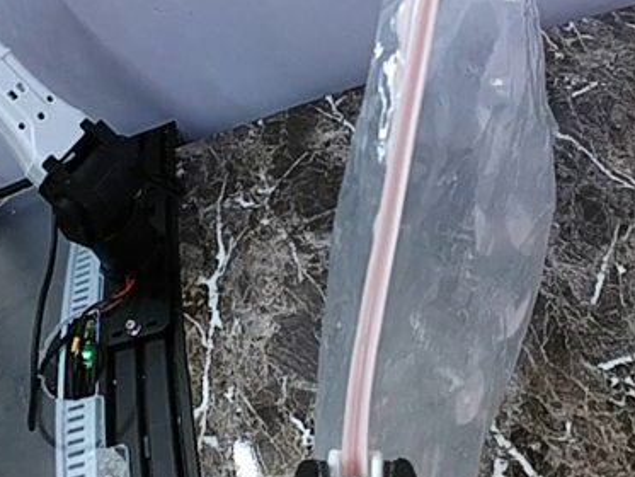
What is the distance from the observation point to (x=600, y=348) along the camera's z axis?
386 mm

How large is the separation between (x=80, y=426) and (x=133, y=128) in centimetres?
38.6

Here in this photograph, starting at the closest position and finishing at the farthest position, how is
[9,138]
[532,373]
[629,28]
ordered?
1. [532,373]
2. [9,138]
3. [629,28]

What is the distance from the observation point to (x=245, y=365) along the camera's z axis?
1.499 feet

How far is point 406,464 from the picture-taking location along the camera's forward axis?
9.1 cm

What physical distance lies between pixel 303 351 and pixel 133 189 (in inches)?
7.67

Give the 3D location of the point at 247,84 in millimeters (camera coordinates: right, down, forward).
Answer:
(-86, -186, 689)

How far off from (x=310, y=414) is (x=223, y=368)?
0.085 metres

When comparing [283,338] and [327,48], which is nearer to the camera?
[283,338]

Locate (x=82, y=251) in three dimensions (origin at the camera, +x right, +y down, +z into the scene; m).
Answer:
(-0.250, 0.017, 0.589)

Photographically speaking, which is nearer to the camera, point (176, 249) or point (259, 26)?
point (176, 249)

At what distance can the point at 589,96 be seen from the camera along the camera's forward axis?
0.556m

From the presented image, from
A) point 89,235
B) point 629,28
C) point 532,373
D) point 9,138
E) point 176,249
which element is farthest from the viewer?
point 629,28

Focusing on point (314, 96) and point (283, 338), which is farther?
point (314, 96)

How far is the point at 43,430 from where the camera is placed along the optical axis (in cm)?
45.6

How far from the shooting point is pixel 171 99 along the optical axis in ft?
2.233

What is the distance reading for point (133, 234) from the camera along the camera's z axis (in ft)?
1.672

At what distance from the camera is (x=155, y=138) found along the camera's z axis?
2.256 feet

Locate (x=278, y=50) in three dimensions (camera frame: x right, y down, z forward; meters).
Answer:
(-0.048, -0.221, 0.664)

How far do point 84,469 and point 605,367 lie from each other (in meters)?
0.407

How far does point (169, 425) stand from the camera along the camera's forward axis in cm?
43.5

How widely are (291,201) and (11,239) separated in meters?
0.353

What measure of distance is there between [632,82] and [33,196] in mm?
724
